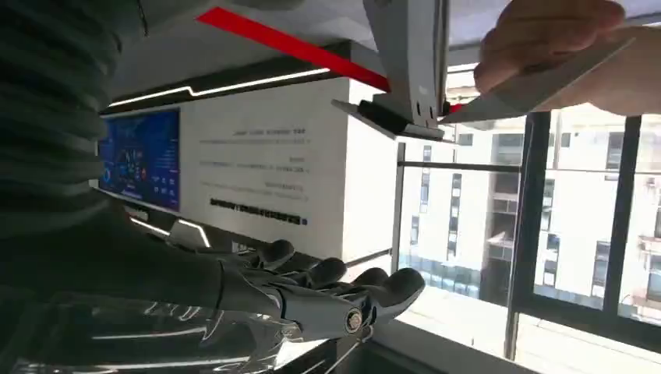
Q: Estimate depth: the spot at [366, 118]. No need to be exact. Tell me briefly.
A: The depth of the spot at [366, 118] is 44 inches.
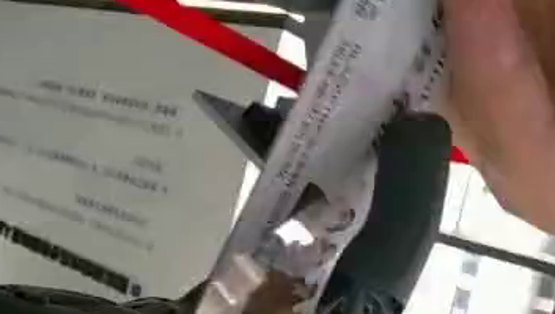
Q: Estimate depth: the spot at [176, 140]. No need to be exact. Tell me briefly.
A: The depth of the spot at [176, 140] is 133 inches.
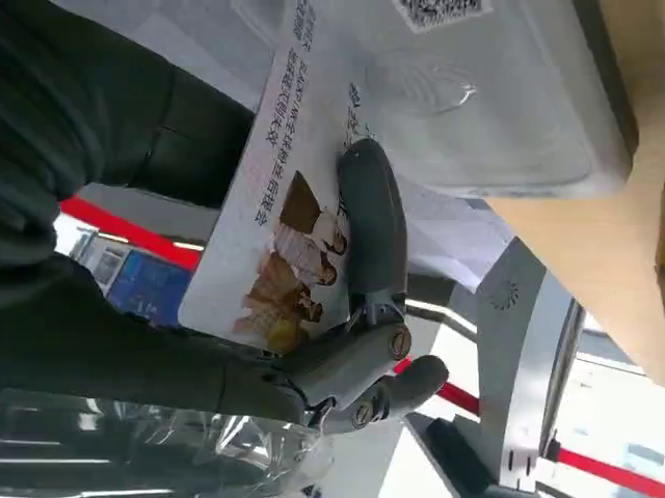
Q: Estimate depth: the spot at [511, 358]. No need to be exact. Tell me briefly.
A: The depth of the spot at [511, 358] is 45 inches.
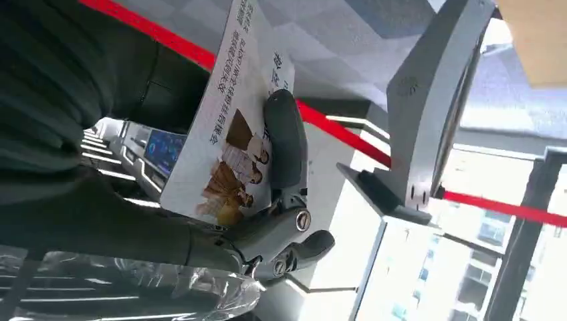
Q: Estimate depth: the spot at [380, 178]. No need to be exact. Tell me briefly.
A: The depth of the spot at [380, 178] is 46 inches.
